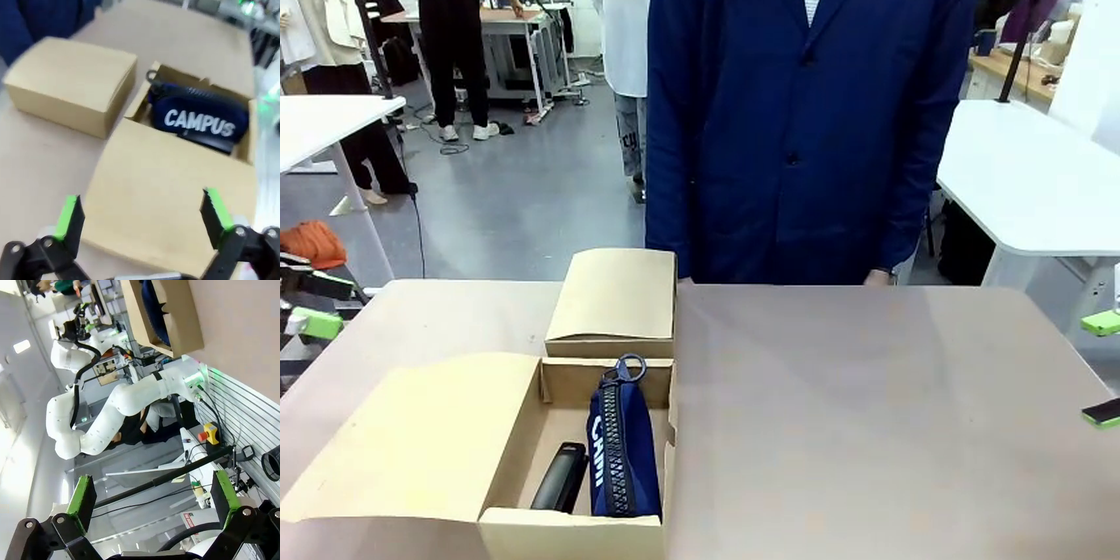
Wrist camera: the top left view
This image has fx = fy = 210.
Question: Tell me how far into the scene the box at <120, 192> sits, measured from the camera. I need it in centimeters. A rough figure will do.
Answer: 28 centimeters or so.

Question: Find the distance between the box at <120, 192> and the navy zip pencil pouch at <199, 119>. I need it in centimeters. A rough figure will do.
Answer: 24 centimeters or so.

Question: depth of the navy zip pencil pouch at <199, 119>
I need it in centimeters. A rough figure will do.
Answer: The camera is 43 centimeters from the navy zip pencil pouch at <199, 119>.

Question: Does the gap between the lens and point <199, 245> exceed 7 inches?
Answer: yes

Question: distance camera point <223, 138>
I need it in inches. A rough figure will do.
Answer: About 17 inches.

